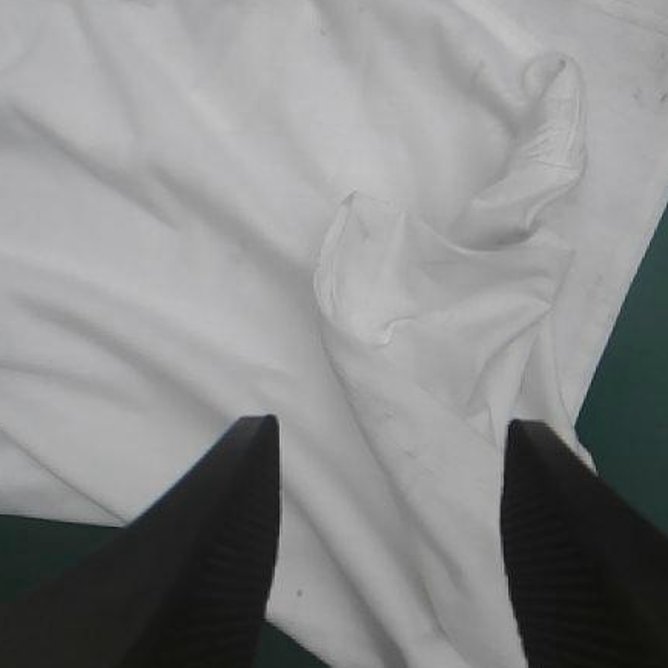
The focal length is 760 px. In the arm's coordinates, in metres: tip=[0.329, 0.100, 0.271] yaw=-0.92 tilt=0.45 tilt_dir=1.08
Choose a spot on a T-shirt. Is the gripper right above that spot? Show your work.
T-shirt: at (125, 171)
Where the gripper would land: (471, 380)
Error right in the picture ~ -0.151 m
Error up in the picture ~ 0.082 m
Picture right, in the arm's axes = (cos(yaw), sin(yaw)) = (cos(-0.92), sin(-0.92)) = (0.606, -0.796)
Picture up, in the arm's axes = (-sin(yaw), cos(yaw)) = (0.796, 0.606)
Move = error right * picture right + error up * picture up = -0.151 * (0.606, -0.796) + 0.082 * (0.796, 0.606) = (-0.026, 0.170) m
Target = tip + move = (0.329, 0.100) + (-0.026, 0.170) = (0.303, 0.270) m
Distance to move = sqrt((-0.026)**2 + 0.170**2) = 0.172 m
Lined up (within 0.02 m)? 0.172 >= 0.02, so no
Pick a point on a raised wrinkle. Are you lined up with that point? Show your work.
Raised wrinkle: at (507, 209)
Where the gripper would land: (471, 380)
Error right in the picture ~ 0.013 m
Error up in the picture ~ 0.062 m
Picture right, in the arm's axes = (cos(yaw), sin(yaw)) = (cos(-0.92), sin(-0.92)) = (0.606, -0.796)
Picture up, in the arm's axes = (-sin(yaw), cos(yaw)) = (0.796, 0.606)
Move = error right * picture right + error up * picture up = 0.013 * (0.606, -0.796) + 0.062 * (0.796, 0.606) = (0.057, 0.027) m
Target = tip + move = (0.329, 0.100) + (0.057, 0.027) = (0.386, 0.127) m
Distance to move = sqrt(0.057**2 + 0.027**2) = 0.063 m
Lined up (within 0.02 m)? 0.063 >= 0.02, so no
